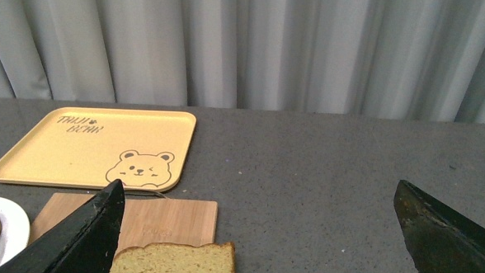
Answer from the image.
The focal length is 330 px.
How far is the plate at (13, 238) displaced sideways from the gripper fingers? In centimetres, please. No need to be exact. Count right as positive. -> -27
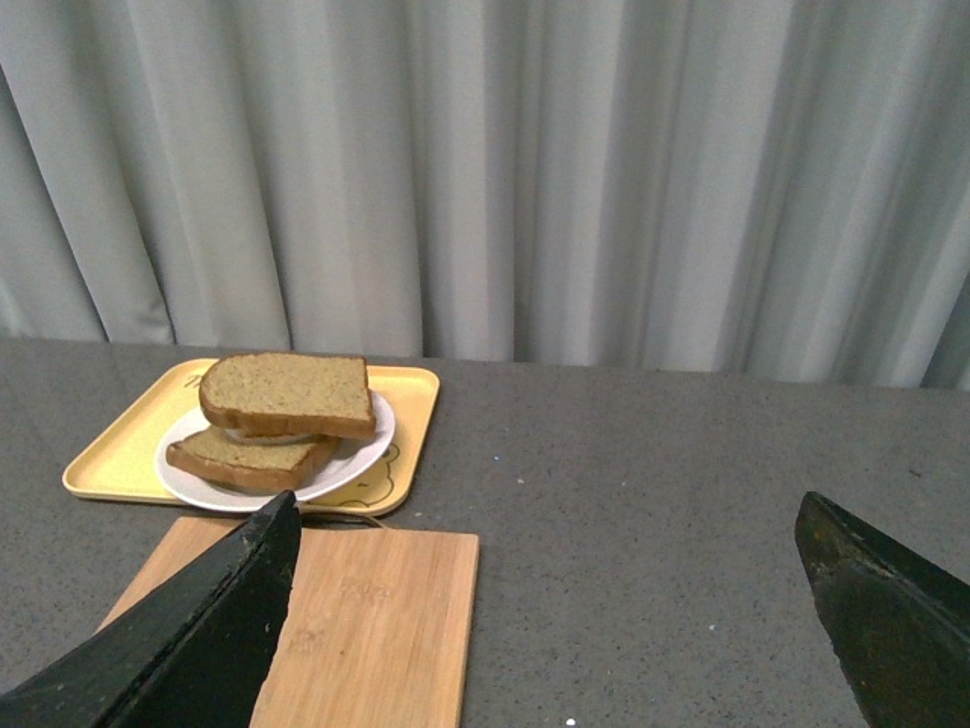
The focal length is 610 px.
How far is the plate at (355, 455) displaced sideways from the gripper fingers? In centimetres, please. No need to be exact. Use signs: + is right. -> -12
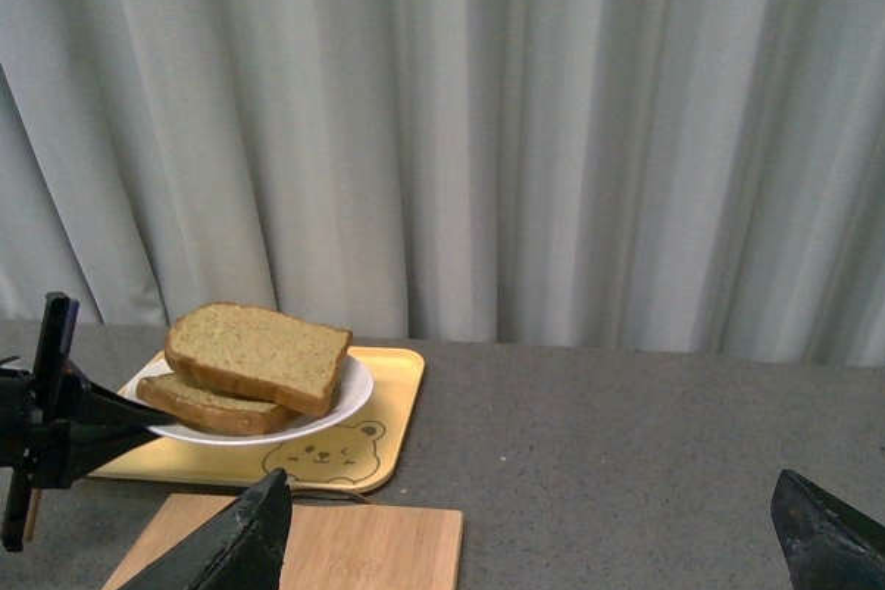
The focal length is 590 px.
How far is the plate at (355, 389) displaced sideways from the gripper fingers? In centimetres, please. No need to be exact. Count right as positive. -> -11
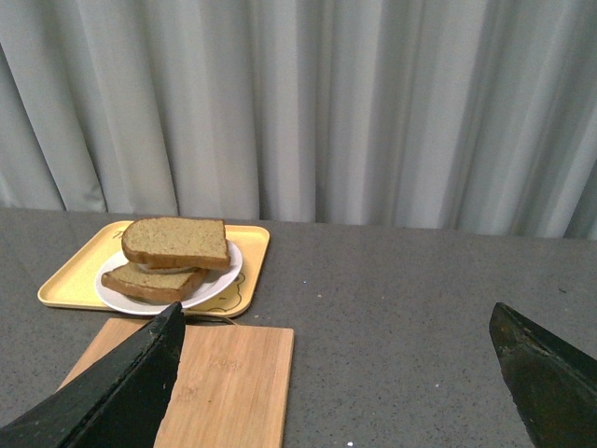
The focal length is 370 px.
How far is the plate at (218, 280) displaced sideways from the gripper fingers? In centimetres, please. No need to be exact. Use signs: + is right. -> -12
